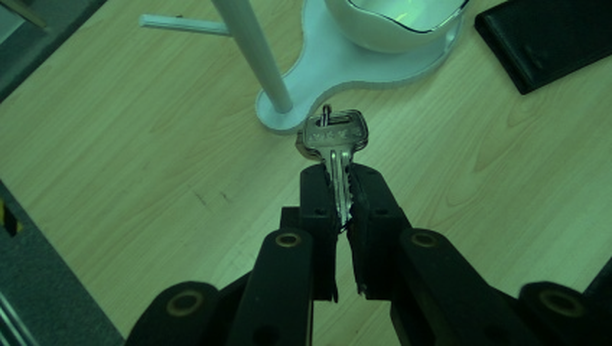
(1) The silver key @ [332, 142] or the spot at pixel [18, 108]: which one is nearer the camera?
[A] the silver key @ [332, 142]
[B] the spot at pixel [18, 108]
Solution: A
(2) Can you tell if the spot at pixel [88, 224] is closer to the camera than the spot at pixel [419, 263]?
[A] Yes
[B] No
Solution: B
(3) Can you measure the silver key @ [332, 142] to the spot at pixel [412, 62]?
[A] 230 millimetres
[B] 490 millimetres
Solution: A
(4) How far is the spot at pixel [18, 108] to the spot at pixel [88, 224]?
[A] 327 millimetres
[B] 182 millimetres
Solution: B
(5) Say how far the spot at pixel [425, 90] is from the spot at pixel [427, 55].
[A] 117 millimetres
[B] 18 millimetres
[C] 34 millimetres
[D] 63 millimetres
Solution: C
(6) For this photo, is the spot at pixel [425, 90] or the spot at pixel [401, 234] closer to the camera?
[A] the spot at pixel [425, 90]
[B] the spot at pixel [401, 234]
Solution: B
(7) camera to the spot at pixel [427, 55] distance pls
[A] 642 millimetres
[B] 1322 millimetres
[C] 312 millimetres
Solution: C
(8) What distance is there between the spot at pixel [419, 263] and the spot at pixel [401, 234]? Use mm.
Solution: 12 millimetres.
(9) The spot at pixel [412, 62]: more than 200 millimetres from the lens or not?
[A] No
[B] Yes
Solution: B
